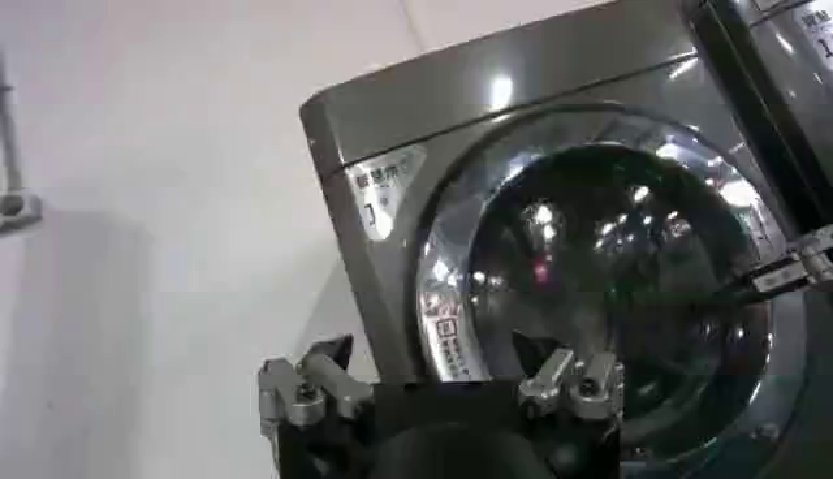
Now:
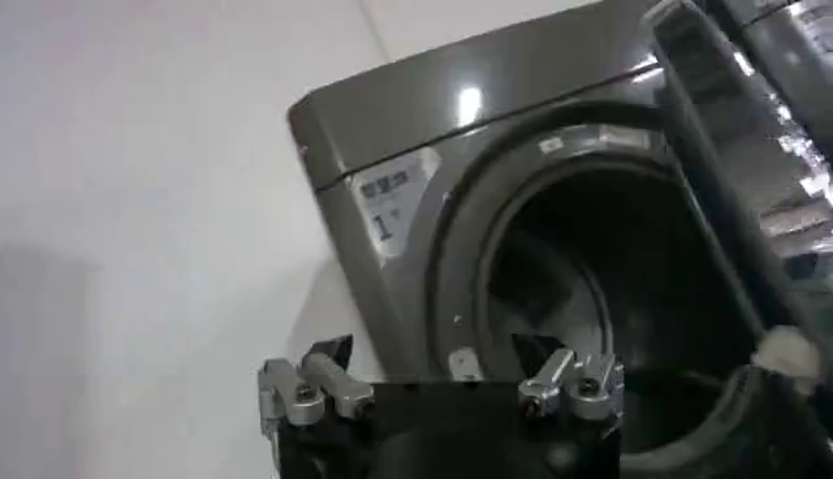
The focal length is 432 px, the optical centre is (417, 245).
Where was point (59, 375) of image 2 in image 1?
[117, 325]
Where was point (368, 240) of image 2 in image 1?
[361, 226]
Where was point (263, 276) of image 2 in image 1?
[292, 250]
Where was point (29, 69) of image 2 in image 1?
[100, 55]
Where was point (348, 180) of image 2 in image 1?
[346, 171]
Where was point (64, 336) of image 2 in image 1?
[122, 292]
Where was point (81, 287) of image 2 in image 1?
[136, 250]
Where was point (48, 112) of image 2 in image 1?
[114, 94]
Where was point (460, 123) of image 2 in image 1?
[449, 122]
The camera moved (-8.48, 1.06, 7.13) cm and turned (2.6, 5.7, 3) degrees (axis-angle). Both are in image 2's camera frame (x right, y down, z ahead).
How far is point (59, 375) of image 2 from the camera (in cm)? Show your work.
Match in image 1: (117, 325)
Lens distortion: small
Without the rotation = (117, 325) rotated by (-2.6, -5.7, -3) degrees = (50, 371)
Parallax in x = 50 - 59 = -9 px, too small to triangulate
Depth ≈ 116.6 cm
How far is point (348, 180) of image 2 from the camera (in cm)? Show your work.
Match in image 1: (346, 171)
Lens distortion: small
Without the rotation = (346, 171) rotated by (-2.6, -5.7, -3) degrees = (298, 195)
Parallax in x = 298 - 348 = -50 px
Pixels from centre = 298 - 417 = -119 px
Depth = (focal length * move right - pixels from centre * move ahead) / parallax = (432 * (-8.48) - (-119) * 7.13) / (-50) = (-3663.36 - (-848.47)) / (-50) = -2814.89 / (-50) = 56.3 cm
